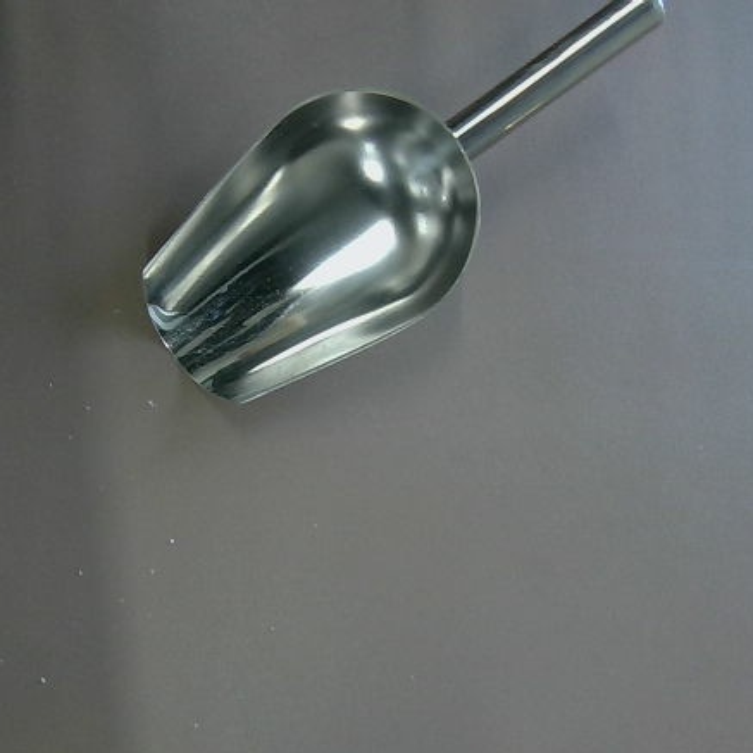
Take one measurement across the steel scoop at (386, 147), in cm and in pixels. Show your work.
True span: about 8.1 cm
Edges: (332, 93), (475, 236)
Span in pixels = sqrt((475 - 332)^2 + (236 - 93)^2) = 202 px
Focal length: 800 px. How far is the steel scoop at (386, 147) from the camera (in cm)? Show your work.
Distance from the camera = focal length * true span / span in pixels = 800 * 8.1 / 202 = 32.1 cm
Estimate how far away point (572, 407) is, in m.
0.375
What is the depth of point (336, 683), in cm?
37.4
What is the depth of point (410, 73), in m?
0.358
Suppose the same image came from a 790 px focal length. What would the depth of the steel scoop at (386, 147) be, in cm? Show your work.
Distance from the camera = focal length * true span / span in pixels = 790 * 8.1 / 202 = 31.7 cm
